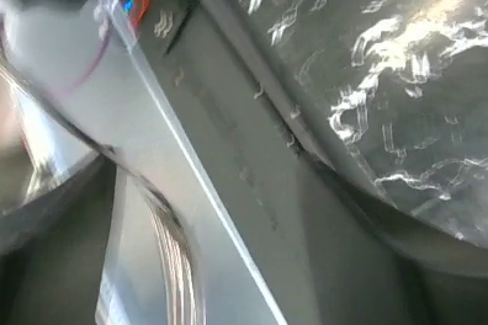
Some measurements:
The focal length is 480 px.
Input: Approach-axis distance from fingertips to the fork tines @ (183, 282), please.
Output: 10.9cm.
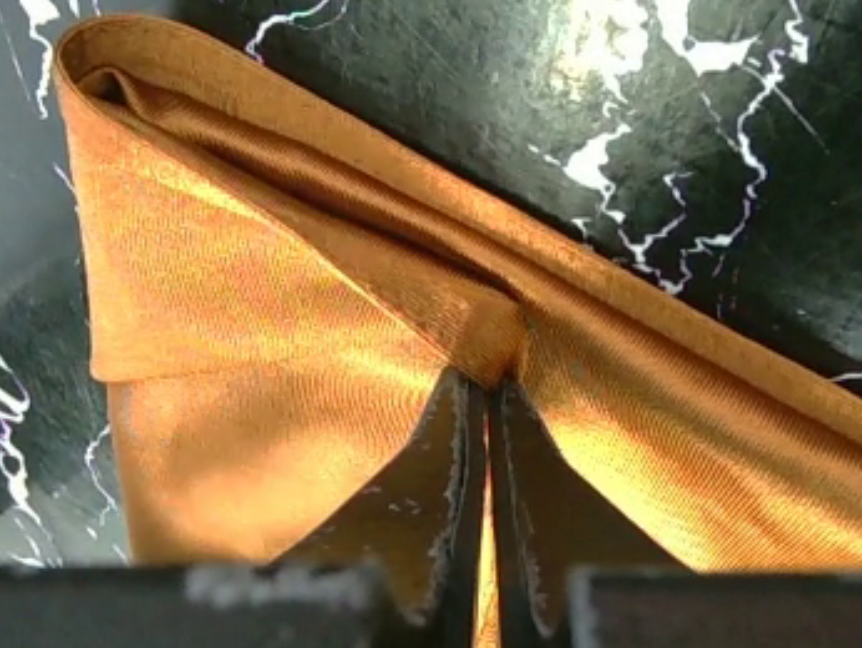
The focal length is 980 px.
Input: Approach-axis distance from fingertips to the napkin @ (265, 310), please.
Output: 1.8cm.
